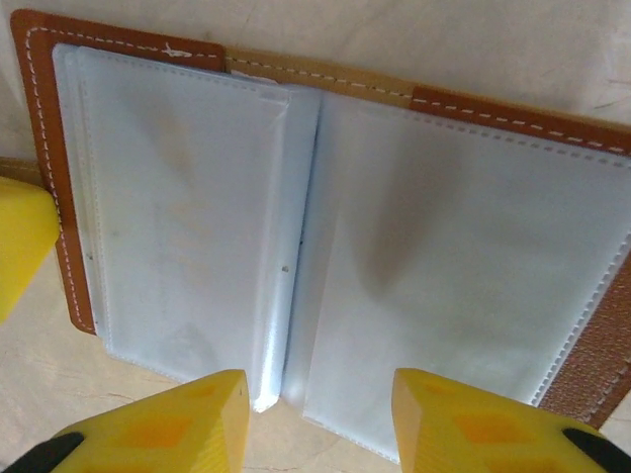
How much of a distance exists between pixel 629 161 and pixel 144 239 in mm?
113

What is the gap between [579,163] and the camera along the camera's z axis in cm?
7.6

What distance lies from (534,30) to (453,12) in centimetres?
1.6

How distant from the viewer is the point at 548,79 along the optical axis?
0.258 ft

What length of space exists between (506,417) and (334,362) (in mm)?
50

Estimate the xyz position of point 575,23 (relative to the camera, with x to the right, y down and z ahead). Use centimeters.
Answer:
(4.8, -4.0, 7.4)

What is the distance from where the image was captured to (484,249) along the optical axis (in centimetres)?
8.7

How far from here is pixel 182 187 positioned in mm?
98

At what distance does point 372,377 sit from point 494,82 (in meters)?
0.077

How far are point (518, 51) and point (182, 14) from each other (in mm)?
73

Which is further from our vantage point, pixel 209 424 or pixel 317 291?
pixel 317 291

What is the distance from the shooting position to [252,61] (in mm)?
91

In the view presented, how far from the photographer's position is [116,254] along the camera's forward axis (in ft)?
0.383

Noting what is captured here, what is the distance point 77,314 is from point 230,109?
10.5 cm

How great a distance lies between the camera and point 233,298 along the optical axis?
0.109 metres

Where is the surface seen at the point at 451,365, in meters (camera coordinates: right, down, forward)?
(0.034, 0.032, 0.099)

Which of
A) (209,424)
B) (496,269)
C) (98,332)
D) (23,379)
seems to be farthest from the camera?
(23,379)

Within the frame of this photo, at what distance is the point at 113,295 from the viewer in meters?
0.125

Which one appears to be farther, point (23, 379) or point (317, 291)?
point (23, 379)

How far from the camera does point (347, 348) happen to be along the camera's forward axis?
10.6 cm

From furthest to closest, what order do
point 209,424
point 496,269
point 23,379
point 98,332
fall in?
point 23,379 > point 98,332 > point 496,269 > point 209,424

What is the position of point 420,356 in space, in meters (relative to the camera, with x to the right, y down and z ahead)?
(0.026, 0.030, 0.100)

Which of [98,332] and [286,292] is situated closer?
[286,292]
